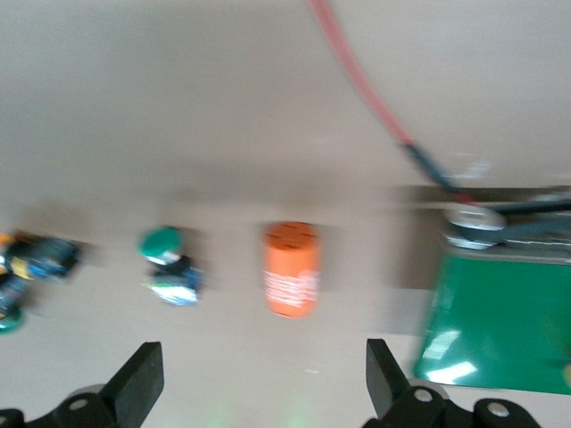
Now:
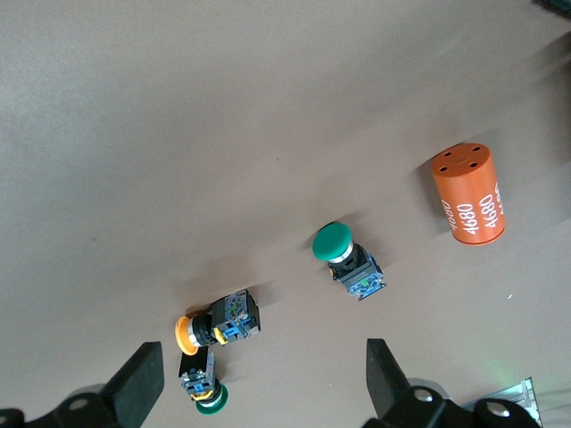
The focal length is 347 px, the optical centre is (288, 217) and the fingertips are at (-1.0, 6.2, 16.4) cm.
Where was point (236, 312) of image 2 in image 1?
[51, 257]
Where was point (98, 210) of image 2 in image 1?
out of view
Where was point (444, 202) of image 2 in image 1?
[264, 263]
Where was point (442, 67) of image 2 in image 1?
[310, 153]
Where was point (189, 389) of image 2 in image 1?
out of view
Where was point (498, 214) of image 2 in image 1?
[306, 299]
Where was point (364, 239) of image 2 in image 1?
[200, 257]
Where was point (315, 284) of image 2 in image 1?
[136, 270]
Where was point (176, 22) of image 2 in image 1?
out of view
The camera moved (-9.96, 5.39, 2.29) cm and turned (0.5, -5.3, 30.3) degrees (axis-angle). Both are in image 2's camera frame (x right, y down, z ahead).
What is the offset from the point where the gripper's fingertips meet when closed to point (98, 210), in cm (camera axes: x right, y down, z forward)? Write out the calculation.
Same point in image 1: out of view, so can't triangulate
Estimated depth ≈ 27.9 cm
Right of the camera = (x − centre x) × depth ÷ focal length = (98 − 288) × 27.9 ÷ 347 = -15.3 cm
Down from the camera = (y − centre y) × depth ÷ focal length = (210 − 217) × 27.9 ÷ 347 = -0.6 cm
Offset = (right, down, depth) − fingertips = (-15.3, -0.6, 27.9) − (-1.0, 6.2, 16.4) = (-14.3, -6.8, 11.5) cm
Between the fingers? no
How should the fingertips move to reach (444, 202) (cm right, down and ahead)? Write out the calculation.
Same point in image 1: (264, 263)
Lens distortion: small
With the camera's turn undone = (264, 263) rotated by (-0.5, 5.3, -30.3) degrees = (322, 264)
Disparity in x = 322 − 444 = -122 px
Pixels from centre = 322 − 288 = 34 px
Depth = (focal length × move right − pixels from centre × move ahead) ÷ disparity = (347 × (-9.96) − 34 × 2.29) ÷ (-122) = (-3456.12 − 77.86) ÷ (-122) = -3533.98 ÷ (-122) = 29.0 cm
Right of the camera ≈ 13.2 cm
Down from the camera ≈ -1.3 cm
Offset = (right, down, depth) − fingertips = (13.2, -1.3, 29.0) − (-1.0, 6.2, 16.4) = (14.2, -7.5, 12.6) cm
Between the fingers? no
